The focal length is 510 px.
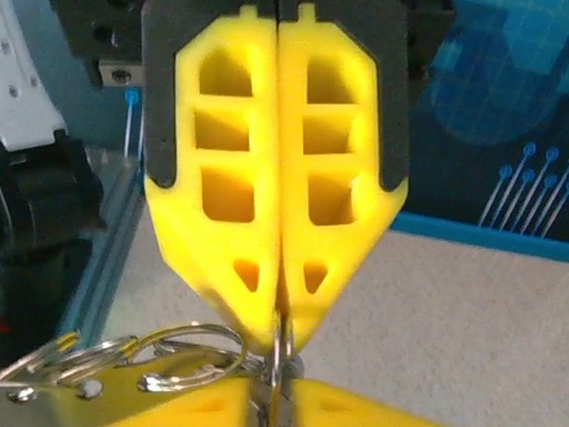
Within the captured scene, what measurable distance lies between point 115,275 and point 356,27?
426 millimetres

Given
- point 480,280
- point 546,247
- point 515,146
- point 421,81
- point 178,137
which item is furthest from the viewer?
point 546,247

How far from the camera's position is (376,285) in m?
0.572

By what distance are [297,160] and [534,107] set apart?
2.304 feet

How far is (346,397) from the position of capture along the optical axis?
8.1 centimetres

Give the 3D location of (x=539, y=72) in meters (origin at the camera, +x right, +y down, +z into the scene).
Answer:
(0.335, -0.185, 0.673)

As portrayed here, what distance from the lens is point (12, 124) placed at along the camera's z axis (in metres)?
0.326

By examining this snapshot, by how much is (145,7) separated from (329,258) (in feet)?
0.196

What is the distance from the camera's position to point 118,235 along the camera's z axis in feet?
1.741

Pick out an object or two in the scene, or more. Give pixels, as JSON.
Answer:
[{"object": "keyring", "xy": [281, 359]}]

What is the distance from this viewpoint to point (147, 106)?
0.306ft

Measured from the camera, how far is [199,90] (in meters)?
0.094

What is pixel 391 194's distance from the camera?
0.099 m

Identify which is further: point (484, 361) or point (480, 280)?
point (480, 280)

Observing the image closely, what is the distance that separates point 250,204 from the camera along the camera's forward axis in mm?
101

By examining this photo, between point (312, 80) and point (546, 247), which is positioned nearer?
point (312, 80)

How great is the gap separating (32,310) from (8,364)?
0.043m

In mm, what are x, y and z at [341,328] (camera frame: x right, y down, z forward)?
(55, 112, 494)
